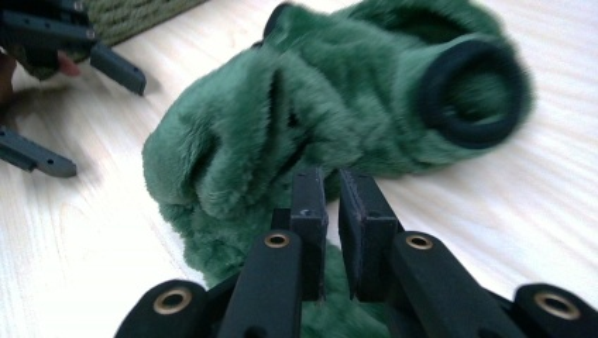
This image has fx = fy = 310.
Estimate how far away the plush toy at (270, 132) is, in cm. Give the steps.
Real size: about 21.8 cm
Edges: (149, 192), (497, 23)
Size in pixels = sqrt((497 - 149)^2 + (192 - 23)^2) = 387 px
Depth = focal length * real size / size in pixels = 310 * 21.8 / 387 = 17.5 cm
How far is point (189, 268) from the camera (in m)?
0.158
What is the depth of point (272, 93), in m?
0.140
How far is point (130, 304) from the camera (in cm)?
15.1
